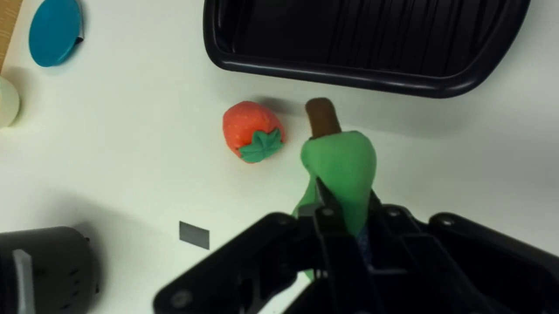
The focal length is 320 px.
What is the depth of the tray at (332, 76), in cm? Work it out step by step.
Real size ≈ 23.3 cm
Edge pixels: (205, 49), (508, 49)
Size in the image = 508 - 205 = 303 px
Depth = focal length * real size / size in the image = 320 * 23.3 / 303 = 24.6 cm
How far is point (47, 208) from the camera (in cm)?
39.5
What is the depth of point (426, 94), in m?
0.225
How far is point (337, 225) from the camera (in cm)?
11.7
